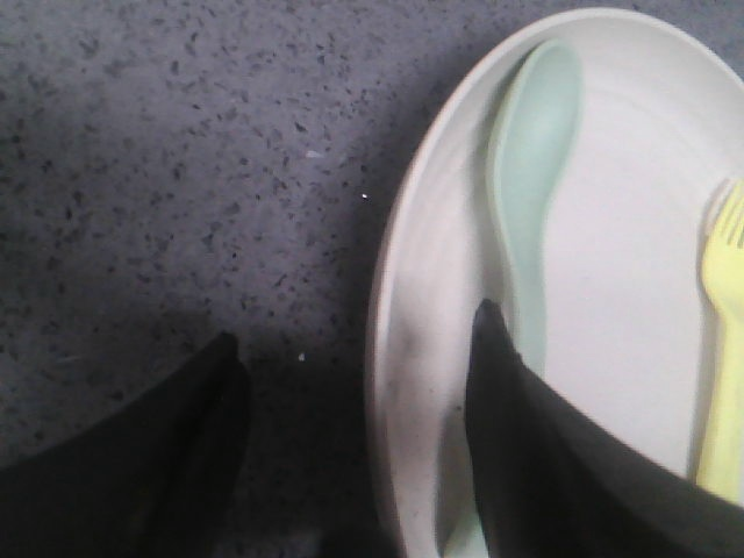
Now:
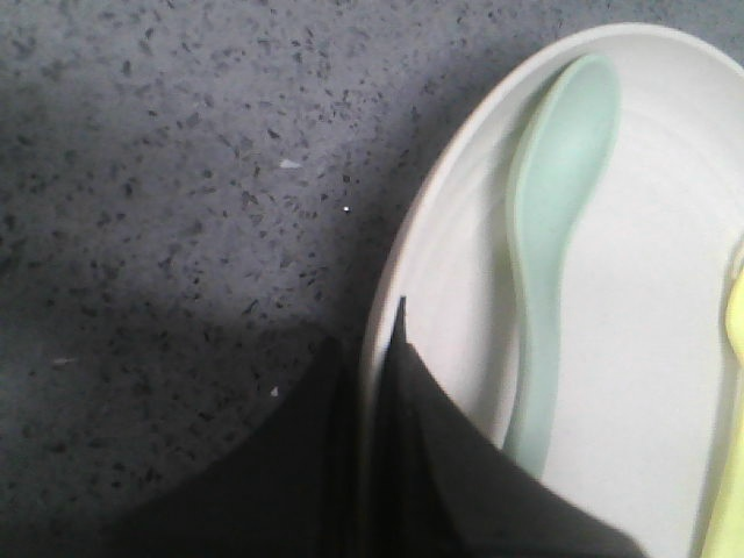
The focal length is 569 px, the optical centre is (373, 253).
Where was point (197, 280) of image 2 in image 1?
[234, 255]
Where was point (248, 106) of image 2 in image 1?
[278, 102]
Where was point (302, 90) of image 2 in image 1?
[325, 88]
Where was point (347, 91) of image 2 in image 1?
[364, 90]
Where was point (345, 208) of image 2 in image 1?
[363, 195]
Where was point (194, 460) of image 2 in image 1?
hidden
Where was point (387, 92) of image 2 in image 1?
[401, 92]
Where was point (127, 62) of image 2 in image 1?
[175, 62]
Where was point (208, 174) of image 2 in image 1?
[244, 162]
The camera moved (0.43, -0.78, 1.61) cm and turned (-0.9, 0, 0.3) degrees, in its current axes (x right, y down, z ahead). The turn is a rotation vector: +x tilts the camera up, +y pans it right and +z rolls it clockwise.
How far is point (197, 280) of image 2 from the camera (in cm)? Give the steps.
In image 1: (234, 255)
Lens distortion: small
Without the rotation = (234, 255) rotated by (0.9, 0, -0.3) degrees = (234, 247)
Disparity in x = 234 - 197 = 37 px
Pixels from centre = 234 - 373 = -139 px
Depth = (focal length * move right - pixels from centre * move ahead) / disparity = (569 * 0.43 - (-139) * 1.61) / 37 = (244.67 - (-223.79)) / 37 = 468.46 / 37 = 12.7 cm
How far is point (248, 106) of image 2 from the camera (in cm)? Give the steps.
In image 1: (278, 102)
Lens distortion: small
Without the rotation = (278, 102) rotated by (0.9, 0, -0.3) degrees = (277, 93)
Disparity in x = 277 - 248 = 29 px
Pixels from centre = 277 - 373 = -96 px
Depth = (focal length * move right - pixels from centre * move ahead) / disparity = (569 * 0.43 - (-96) * 1.61) / 29 = (244.67 - (-154.56)) / 29 = 399.23 / 29 = 13.8 cm
